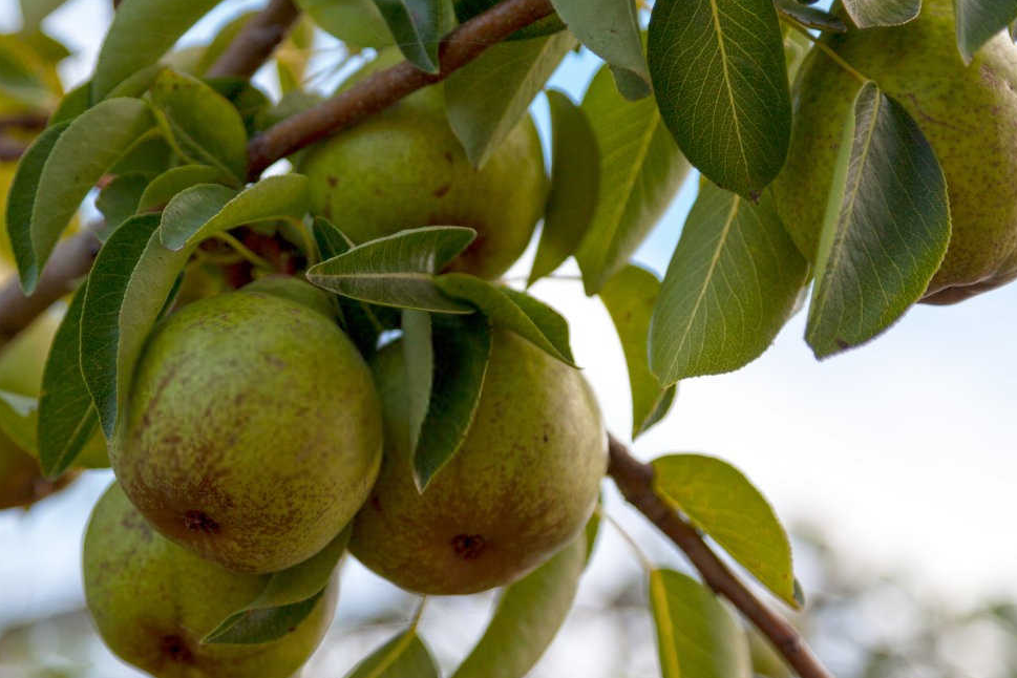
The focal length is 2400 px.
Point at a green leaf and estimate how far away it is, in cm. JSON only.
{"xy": [878, 227], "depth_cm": 55.4}
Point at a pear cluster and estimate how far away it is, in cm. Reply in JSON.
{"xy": [316, 479], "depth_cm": 57.4}
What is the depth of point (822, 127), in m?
0.585
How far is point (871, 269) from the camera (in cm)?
55.0
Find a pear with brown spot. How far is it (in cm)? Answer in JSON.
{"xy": [960, 130], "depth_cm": 57.1}
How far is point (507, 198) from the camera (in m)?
0.651
